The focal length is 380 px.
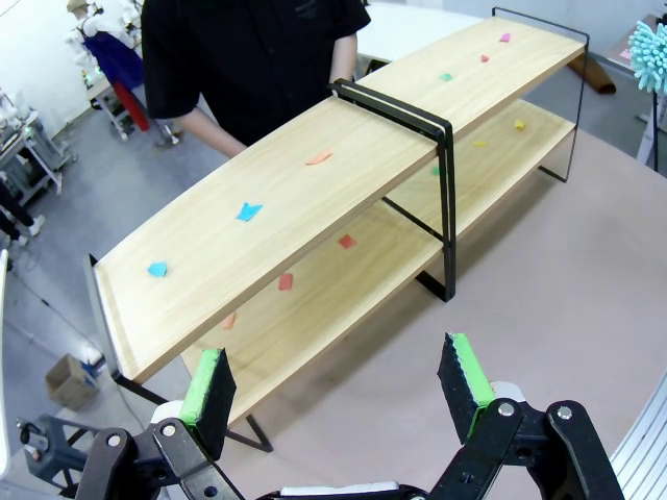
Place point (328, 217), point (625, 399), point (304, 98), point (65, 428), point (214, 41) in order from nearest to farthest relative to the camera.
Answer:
point (328, 217) → point (625, 399) → point (214, 41) → point (304, 98) → point (65, 428)

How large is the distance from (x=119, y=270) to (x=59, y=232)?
336.5 centimetres

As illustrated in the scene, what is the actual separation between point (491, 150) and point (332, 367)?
471mm

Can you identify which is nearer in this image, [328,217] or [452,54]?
[328,217]

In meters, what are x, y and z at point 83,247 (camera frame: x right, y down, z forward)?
(-2.013, -0.069, 2.575)

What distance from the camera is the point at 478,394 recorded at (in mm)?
99

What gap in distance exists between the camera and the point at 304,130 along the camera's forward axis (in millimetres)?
456

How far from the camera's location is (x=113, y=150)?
3.519 meters

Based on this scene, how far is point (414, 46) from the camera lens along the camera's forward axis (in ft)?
4.236

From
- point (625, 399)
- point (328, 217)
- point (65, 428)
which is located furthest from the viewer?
point (65, 428)

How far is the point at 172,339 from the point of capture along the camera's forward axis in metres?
0.321

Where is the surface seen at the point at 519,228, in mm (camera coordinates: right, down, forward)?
(370, -54, 692)

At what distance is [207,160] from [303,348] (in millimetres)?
2609

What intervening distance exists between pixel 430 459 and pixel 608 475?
508 millimetres

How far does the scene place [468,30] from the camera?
55.0 cm

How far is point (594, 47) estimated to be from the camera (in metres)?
2.221

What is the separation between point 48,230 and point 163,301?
3727 millimetres

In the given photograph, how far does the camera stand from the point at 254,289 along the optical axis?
33.8 cm

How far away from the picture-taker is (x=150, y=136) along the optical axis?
11.130 ft

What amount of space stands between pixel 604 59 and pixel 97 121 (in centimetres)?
609.3

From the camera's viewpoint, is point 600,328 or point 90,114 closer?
point 600,328

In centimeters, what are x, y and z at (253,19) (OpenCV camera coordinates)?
(-15.8, -46.4, 62.7)

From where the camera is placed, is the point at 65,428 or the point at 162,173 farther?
the point at 162,173
